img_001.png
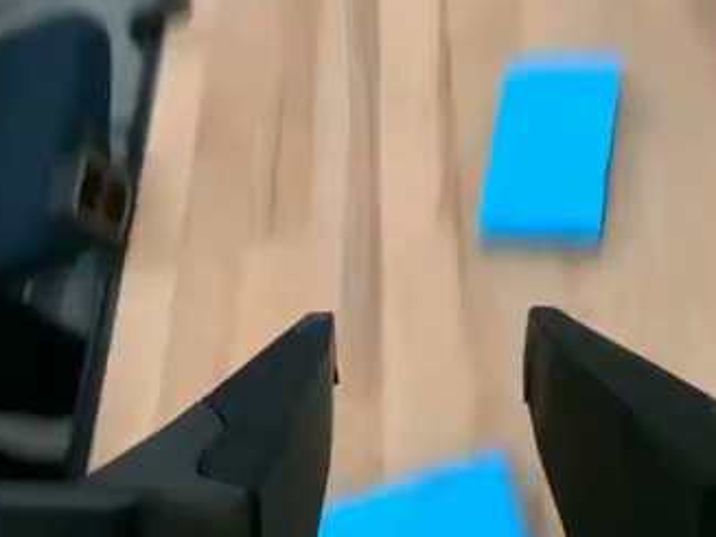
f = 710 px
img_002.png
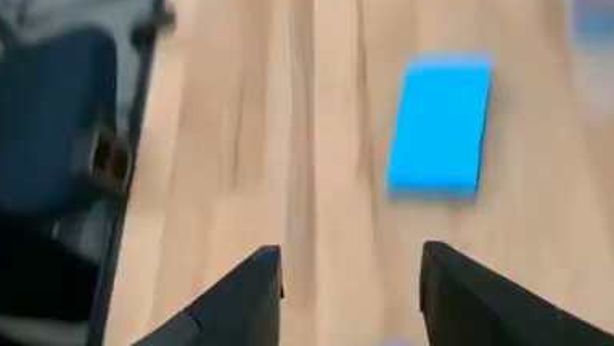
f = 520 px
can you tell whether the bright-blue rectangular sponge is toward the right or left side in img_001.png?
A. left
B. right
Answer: B.
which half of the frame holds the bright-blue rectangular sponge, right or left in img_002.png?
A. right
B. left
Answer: A.
